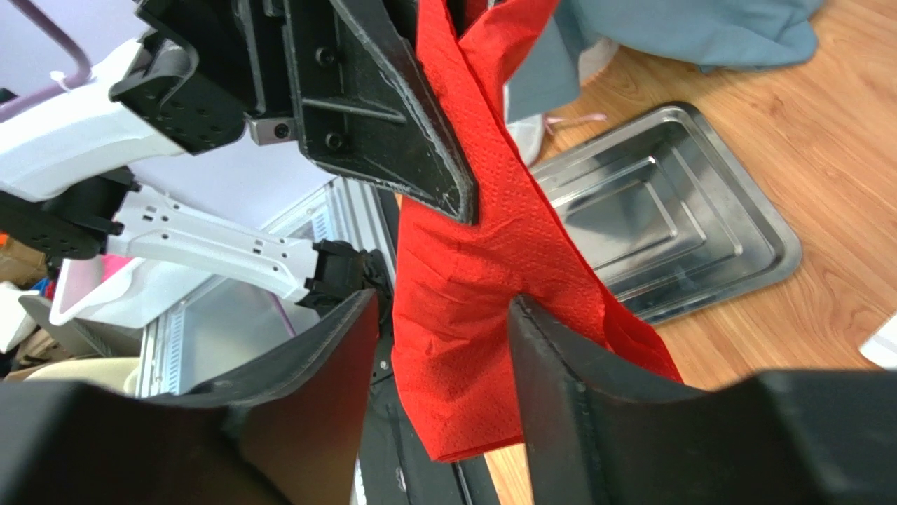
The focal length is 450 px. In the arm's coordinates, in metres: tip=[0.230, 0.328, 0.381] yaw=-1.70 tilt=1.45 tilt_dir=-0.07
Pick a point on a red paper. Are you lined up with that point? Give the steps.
Red paper: at (468, 265)
Spot straight below the gripper: (440, 302)
Gap right in the image ~ 0.014 m
Gap up in the image ~ 0.005 m
Image right, in the arm's axes = (cos(yaw), sin(yaw)) = (cos(-1.70), sin(-1.70)) = (-0.129, -0.992)
Image up, in the arm's axes = (-sin(yaw), cos(yaw)) = (0.992, -0.129)
Move = gap right * image right + gap up * image up = 0.014 * (-0.129, -0.992) + 0.005 * (0.992, -0.129) = (0.003, -0.015) m
Target = tip + move = (0.230, 0.328) + (0.003, -0.015) = (0.233, 0.313) m
Distance to move = sqrt(0.003**2 + (-0.015)**2) = 0.015 m
Lined up (within 0.02 m)? 0.015 < 0.02, so yes
